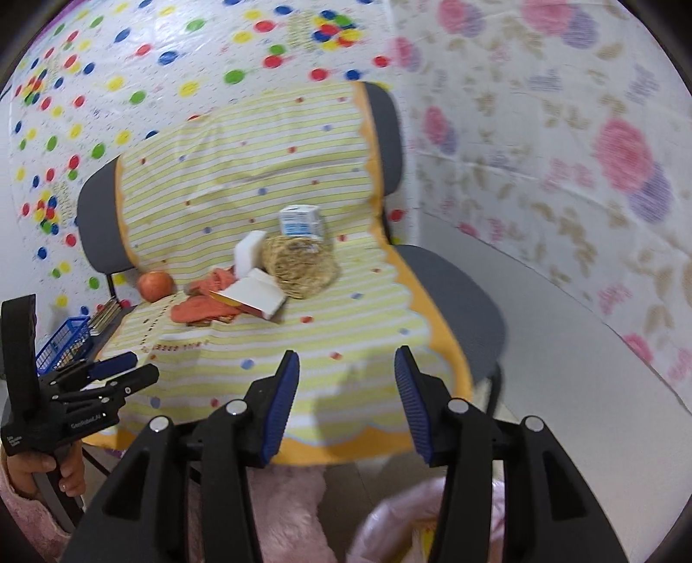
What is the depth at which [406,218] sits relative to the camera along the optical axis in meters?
0.832

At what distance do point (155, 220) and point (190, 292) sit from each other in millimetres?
219

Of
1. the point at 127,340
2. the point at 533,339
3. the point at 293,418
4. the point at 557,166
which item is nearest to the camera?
the point at 293,418

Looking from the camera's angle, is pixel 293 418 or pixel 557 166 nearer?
pixel 293 418

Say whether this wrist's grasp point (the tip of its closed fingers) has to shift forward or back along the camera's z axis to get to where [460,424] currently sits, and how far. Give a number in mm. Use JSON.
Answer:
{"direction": "back", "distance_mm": 63}

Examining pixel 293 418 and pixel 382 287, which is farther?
pixel 382 287

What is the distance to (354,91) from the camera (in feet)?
1.370

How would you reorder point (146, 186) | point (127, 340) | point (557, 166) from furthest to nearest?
point (146, 186), point (127, 340), point (557, 166)

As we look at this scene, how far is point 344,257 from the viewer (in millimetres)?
498

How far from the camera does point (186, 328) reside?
34.1cm

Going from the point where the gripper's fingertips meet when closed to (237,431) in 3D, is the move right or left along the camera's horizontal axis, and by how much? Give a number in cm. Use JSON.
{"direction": "left", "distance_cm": 3.3}

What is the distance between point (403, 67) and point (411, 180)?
374 mm

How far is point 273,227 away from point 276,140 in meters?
0.173

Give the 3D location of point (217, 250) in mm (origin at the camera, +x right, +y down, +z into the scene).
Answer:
(-264, -87, 501)

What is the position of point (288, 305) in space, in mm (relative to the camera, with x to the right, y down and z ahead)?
(-81, 18, 378)

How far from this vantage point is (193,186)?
424 mm

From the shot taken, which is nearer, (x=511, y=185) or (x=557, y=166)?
(x=557, y=166)

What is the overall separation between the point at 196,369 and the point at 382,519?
0.316 meters

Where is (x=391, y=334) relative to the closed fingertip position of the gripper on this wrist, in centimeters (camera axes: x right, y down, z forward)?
(5.0, 1.1, 16.1)

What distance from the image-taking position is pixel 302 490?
0.293 m

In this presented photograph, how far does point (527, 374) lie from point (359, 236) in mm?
524

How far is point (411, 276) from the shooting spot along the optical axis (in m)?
0.383

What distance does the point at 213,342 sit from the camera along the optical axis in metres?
0.309

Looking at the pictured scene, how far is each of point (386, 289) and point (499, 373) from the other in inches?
7.45

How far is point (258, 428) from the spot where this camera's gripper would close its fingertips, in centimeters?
6.5

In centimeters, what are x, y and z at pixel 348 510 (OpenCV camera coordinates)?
(0.8, 51.0, 47.0)

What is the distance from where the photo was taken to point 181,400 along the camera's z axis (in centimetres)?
24.0
